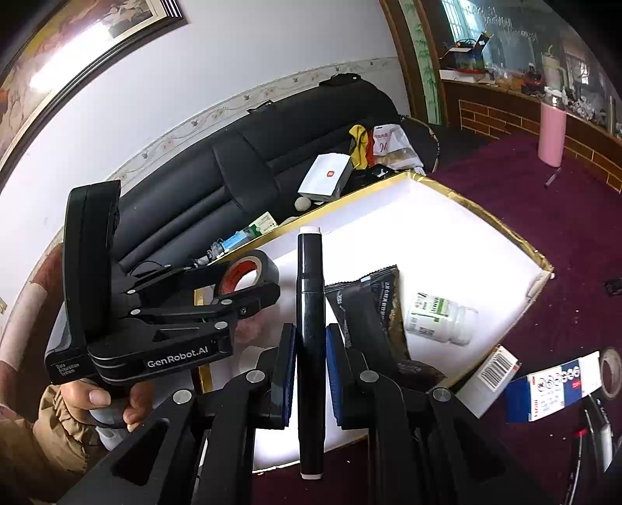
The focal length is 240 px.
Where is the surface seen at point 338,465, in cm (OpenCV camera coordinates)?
(2.3, 14.9, 13.3)

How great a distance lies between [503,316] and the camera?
6.32 inches

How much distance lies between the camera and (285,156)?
3.210 ft

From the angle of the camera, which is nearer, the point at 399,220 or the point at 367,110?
the point at 399,220

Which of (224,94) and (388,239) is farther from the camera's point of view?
(224,94)

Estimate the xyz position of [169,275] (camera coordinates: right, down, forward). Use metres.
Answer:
(-0.116, 0.006, 0.176)

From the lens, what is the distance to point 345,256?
0.877ft

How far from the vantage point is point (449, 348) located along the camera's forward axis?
162mm

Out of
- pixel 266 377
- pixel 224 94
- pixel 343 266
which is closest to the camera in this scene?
pixel 266 377

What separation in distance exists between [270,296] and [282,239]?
0.408 ft

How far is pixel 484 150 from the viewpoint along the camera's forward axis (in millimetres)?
355

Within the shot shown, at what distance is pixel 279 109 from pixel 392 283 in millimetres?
1085

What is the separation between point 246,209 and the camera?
0.96 m

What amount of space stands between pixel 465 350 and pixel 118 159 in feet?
4.58

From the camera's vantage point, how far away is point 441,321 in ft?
0.51

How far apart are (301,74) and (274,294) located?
4.527ft

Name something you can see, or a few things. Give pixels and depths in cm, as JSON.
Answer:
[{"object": "black pouch", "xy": [373, 306], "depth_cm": 17.7}, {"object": "black marker", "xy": [310, 303], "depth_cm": 11.5}]

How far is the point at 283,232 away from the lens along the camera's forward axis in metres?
0.28
